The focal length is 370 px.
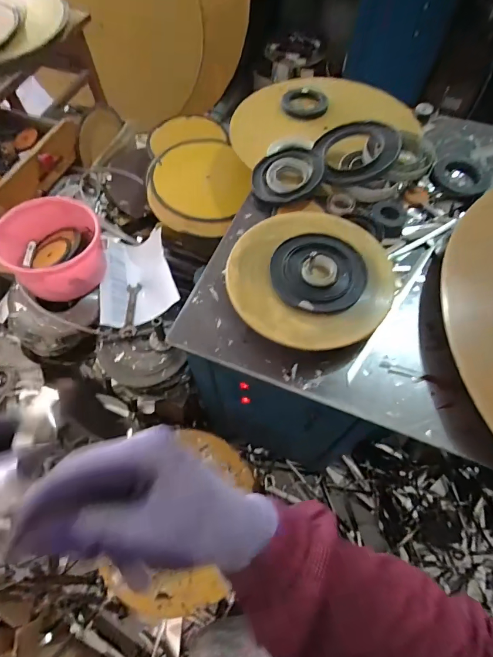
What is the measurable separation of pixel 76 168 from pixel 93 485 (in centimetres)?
118.6

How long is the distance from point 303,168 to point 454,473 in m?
1.081

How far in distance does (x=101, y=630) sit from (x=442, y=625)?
112.9 centimetres

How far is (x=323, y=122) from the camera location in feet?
3.179

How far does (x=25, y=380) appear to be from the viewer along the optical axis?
3.250 feet

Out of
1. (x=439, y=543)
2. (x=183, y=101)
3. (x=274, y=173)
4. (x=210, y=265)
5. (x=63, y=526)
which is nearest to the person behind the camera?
(x=63, y=526)

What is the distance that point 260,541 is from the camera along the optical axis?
225 millimetres

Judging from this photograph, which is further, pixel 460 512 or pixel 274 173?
pixel 460 512

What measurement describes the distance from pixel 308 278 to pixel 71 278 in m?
0.523

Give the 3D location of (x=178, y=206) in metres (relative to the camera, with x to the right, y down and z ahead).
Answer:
(-0.193, -0.344, 1.055)

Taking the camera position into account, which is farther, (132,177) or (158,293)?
(132,177)

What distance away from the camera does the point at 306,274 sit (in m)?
0.656

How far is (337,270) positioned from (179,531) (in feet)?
1.738

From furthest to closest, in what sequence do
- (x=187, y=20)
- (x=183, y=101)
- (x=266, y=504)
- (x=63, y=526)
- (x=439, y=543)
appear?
(x=183, y=101)
(x=187, y=20)
(x=439, y=543)
(x=266, y=504)
(x=63, y=526)

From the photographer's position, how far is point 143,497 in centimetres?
20.1

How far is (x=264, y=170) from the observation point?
32.49 inches

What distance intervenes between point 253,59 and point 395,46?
71.9 centimetres

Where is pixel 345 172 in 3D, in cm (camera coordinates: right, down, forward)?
(22.5, -35.2, 84.4)

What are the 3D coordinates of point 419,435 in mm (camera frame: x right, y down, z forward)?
(271, 168, 585)

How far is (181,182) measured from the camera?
40.63 inches

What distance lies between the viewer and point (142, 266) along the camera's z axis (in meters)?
1.026

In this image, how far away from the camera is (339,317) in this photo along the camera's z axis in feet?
2.058

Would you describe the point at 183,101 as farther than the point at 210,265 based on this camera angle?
Yes
